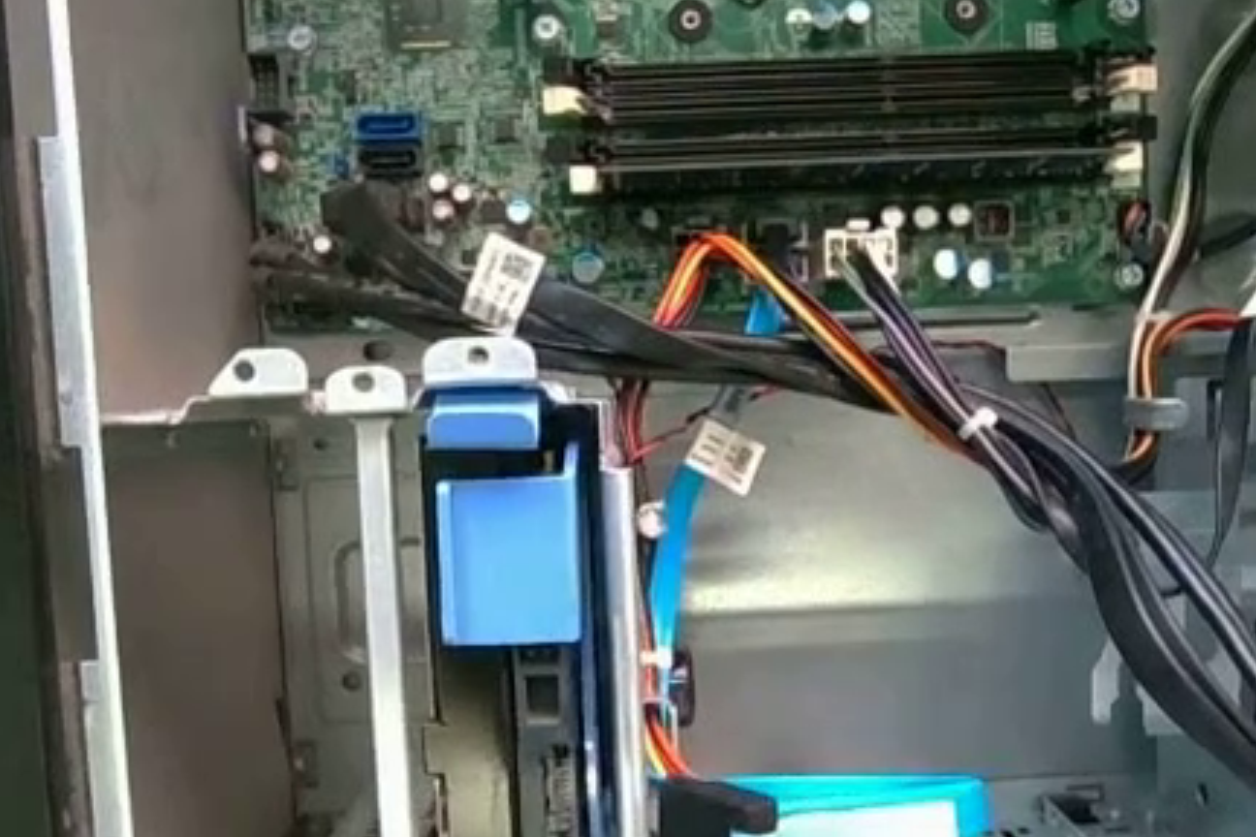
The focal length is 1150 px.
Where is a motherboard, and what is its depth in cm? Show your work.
Location: (617, 18)
Edge pixels: (248, 43), (1146, 43)
Size in pixels = 1146 − 248 = 898 px
True size ≈ 24.7 cm
Depth = focal length × true size / size in pixels = 1150 × 24.7 / 898 = 31.6 cm
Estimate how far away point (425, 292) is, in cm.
26.3
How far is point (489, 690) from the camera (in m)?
0.189
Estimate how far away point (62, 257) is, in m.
0.167
